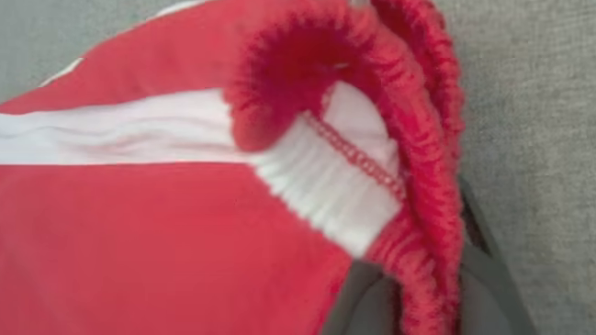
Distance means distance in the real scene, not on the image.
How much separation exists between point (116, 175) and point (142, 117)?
2.6cm

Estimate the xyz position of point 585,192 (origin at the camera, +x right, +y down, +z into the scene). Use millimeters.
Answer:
(66, 6, 94)

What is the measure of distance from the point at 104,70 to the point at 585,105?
0.170 metres

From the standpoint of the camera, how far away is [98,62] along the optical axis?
0.632 feet

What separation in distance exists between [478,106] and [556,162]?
2.5 centimetres

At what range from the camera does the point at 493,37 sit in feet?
0.362

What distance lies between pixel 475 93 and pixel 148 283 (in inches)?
4.94

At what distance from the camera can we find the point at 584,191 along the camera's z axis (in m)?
0.094

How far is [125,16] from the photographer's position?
228 mm

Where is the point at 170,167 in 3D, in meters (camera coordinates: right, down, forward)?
(-0.042, 0.000, 0.168)

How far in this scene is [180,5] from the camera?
198mm

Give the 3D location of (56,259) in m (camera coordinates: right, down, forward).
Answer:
(-0.095, 0.037, 0.210)

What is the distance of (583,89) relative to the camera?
0.312 ft

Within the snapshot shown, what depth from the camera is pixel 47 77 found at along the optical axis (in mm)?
270

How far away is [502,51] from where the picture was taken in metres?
0.109

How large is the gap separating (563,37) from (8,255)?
24.4 cm

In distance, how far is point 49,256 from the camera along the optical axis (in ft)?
0.699
